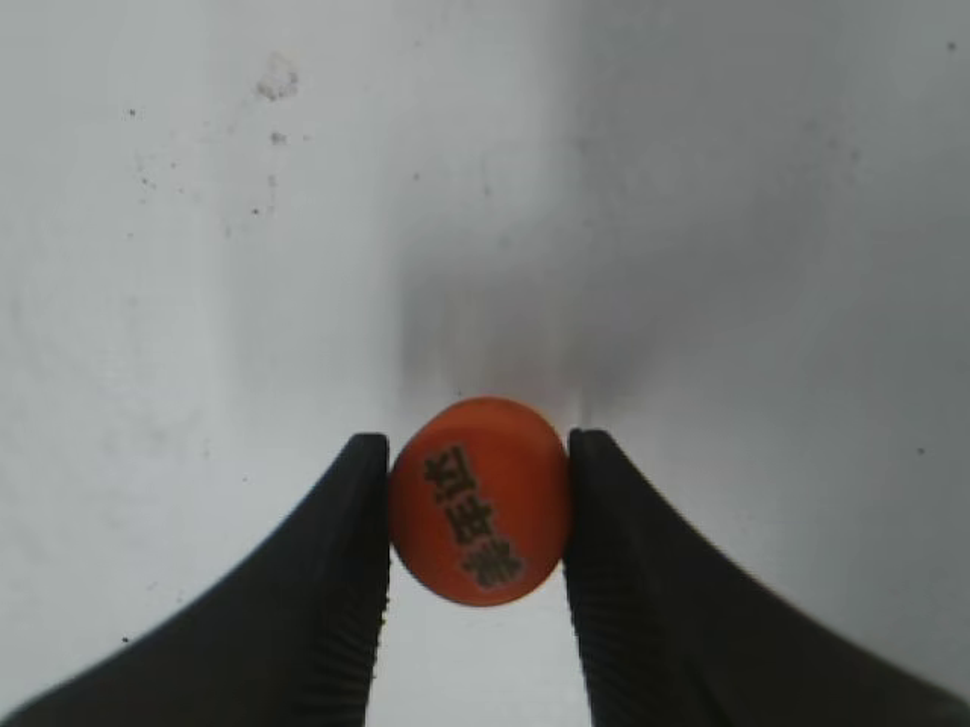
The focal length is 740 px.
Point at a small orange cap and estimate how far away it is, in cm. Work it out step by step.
Pixel: (478, 520)
Endpoints: (479, 397), (479, 606)
Apparent span = 606 − 397 = 209 px
Physical span ≈ 3.1 cm
Distance from the camera = focal length × physical span ÷ apparent span = 740 × 3.1 ÷ 209 = 11.0 cm
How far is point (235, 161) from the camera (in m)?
0.133
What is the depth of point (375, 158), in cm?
12.9
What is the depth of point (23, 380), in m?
0.150
